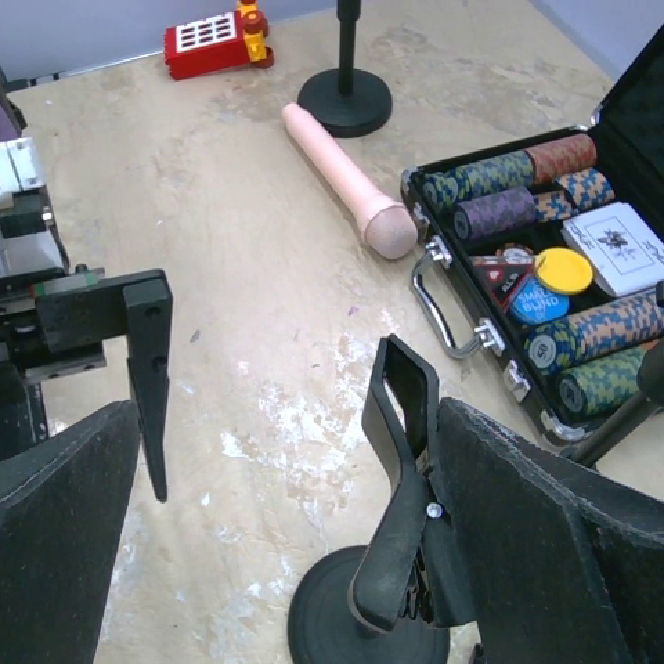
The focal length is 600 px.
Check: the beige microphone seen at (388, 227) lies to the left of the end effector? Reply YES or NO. NO
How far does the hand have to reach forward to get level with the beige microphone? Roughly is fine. around 37 cm
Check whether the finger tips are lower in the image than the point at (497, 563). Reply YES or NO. NO
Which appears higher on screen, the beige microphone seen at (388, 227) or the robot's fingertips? the beige microphone seen at (388, 227)
